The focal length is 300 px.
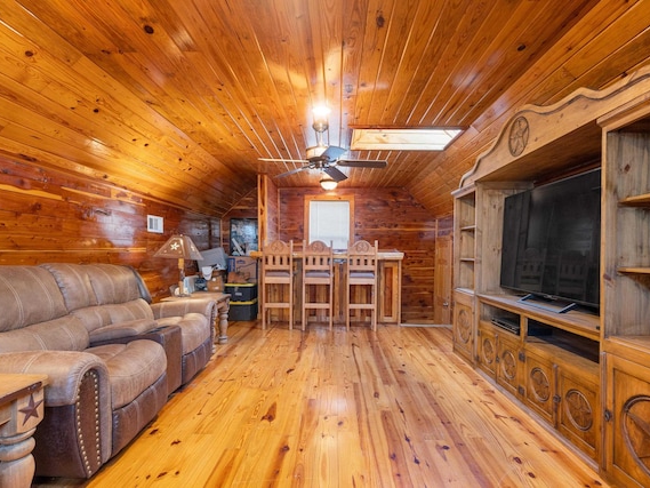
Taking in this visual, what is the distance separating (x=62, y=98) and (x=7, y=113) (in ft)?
1.04

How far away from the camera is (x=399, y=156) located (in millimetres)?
4232

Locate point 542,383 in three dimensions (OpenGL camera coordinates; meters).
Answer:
(1.45, -0.93, -2.00)

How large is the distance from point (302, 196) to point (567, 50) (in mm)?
5120

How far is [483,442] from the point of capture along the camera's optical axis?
1.83 meters

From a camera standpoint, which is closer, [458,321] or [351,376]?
[351,376]

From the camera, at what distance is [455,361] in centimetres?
318

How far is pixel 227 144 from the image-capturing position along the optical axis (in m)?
3.73

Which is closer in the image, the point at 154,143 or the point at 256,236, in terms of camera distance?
the point at 154,143

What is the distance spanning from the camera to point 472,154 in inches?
138

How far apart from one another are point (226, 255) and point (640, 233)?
576 cm

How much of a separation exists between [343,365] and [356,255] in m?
1.77

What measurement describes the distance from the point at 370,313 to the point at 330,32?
13.1ft

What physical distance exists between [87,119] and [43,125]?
11.0 inches

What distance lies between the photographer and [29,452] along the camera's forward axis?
1251mm

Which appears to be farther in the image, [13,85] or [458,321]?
[458,321]

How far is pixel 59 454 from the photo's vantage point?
4.74 feet

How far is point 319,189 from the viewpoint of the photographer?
6.46 meters

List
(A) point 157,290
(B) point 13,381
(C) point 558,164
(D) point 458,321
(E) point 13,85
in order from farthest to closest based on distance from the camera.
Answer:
(A) point 157,290
(D) point 458,321
(C) point 558,164
(E) point 13,85
(B) point 13,381

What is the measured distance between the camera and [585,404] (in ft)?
5.42

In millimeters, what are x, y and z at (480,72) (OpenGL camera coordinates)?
(1105, 1217, -2128)

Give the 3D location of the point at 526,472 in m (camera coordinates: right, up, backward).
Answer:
(1.06, -1.20, -1.57)

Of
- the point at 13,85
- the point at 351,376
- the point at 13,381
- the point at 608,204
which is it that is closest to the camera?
the point at 13,381
